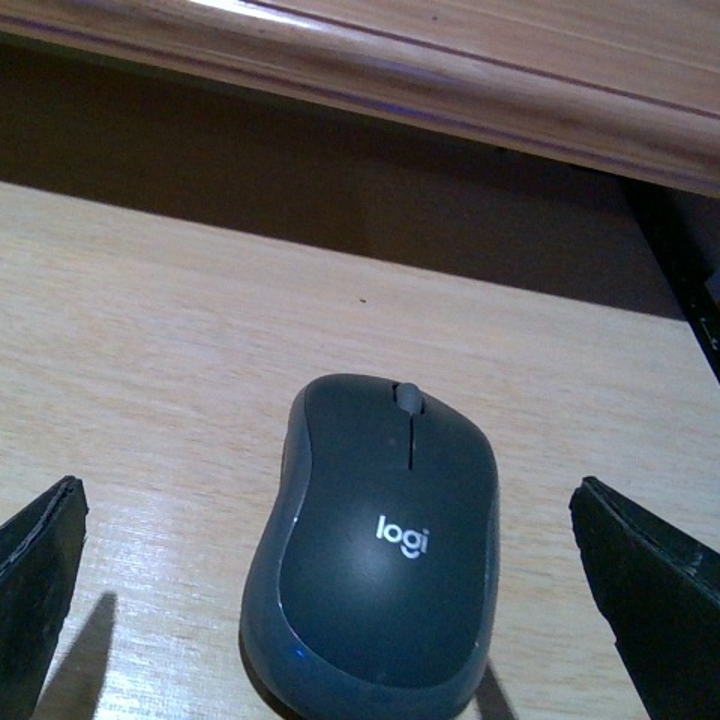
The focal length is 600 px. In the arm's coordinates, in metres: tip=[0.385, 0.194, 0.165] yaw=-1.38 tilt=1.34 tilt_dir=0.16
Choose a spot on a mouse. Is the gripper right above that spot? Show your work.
Mouse: pixel (381, 555)
Going straight down, the gripper lands at: (289, 586)
Error right in the image: about 0.018 m
Error up in the image: about 0.006 m
Image right, in the arm's axes = (cos(yaw), sin(yaw)) = (cos(-1.38), sin(-1.38)) = (0.190, -0.982)
Image up, in the arm's axes = (-sin(yaw), cos(yaw)) = (0.982, 0.190)
Move = error right * image right + error up * image up = 0.018 * (0.190, -0.982) + 0.006 * (0.982, 0.190) = (0.009, -0.017) m
Goal = tip + move = (0.385, 0.194) + (0.009, -0.017) = (0.394, 0.177) m
Distance to move = sqrt(0.009^2 + (-0.017)^2) = 0.019 m
Lined up (within 0.02 m)? 0.019 < 0.02, so yes
